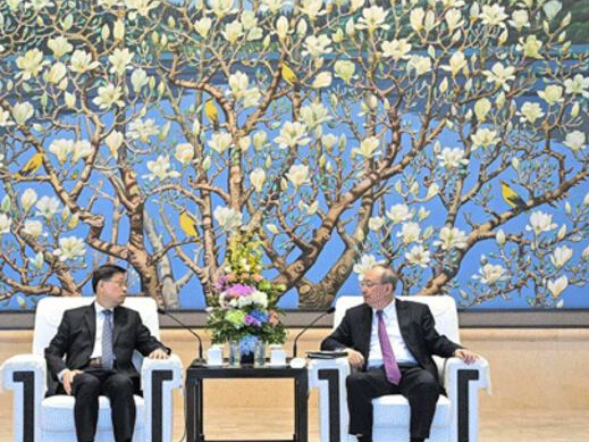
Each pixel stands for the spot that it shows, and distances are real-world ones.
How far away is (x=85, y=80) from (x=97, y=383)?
2.94 m

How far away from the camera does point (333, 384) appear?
7.22 metres

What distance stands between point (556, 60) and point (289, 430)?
301cm

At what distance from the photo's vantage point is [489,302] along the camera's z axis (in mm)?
9447

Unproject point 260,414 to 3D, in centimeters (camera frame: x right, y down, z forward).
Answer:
(-22, 124, 925)

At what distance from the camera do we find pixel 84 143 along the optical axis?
9342 millimetres

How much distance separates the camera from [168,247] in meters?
9.43

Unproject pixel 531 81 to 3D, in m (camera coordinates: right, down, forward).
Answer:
(1.55, -0.91, 9.47)

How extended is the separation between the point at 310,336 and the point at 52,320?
2.15m

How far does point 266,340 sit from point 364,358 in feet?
1.71

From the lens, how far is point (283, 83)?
9426 millimetres

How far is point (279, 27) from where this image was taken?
9.39 metres

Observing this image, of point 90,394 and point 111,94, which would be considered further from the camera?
point 111,94

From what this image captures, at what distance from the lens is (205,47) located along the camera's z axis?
9.46m

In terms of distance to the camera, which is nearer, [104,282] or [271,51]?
[104,282]

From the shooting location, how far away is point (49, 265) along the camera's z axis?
9372mm

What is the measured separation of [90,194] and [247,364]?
7.98 feet

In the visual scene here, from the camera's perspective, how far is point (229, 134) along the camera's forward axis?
936 centimetres

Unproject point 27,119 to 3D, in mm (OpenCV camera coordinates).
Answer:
(-1745, -661, 9353)

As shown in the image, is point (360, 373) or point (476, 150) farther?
point (476, 150)

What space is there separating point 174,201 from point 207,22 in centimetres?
119
